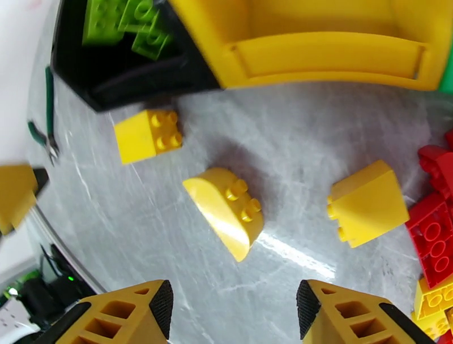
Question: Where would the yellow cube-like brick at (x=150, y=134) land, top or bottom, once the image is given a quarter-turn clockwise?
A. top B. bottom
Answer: A. top

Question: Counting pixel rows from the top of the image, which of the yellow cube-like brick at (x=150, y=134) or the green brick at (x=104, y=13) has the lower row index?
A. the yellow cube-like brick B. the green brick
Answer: B. the green brick

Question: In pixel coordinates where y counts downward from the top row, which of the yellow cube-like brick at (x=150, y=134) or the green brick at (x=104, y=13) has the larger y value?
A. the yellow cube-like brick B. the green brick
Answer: A. the yellow cube-like brick

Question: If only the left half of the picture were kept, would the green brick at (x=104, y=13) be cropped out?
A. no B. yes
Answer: A. no

